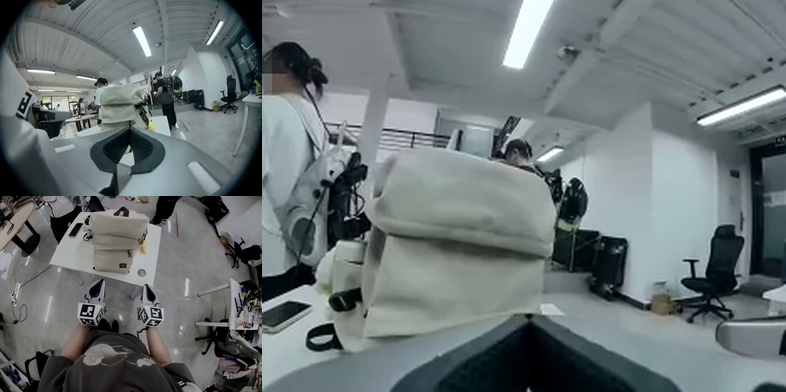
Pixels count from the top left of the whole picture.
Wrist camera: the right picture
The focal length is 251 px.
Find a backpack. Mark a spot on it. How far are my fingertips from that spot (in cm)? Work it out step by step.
Where the fingertips would meet: at (542, 311), depth ~ 11.0 cm
Backpack: at (455, 248), depth ~ 32.9 cm
Forward = object depth - fingertip depth = 32.9 - 11.0 = 21.9 cm
Right of the fingertips ~ -10.2 cm
Down from the fingertips ~ 1.8 cm
Total distance = sqrt(forward**2 + right**2 + down**2) = sqrt(21.9**2 + (-10.2)**2 + 1.8**2) = 24.2 cm
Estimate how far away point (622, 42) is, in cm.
229.2
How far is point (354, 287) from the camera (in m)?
0.322
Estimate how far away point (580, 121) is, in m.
3.975
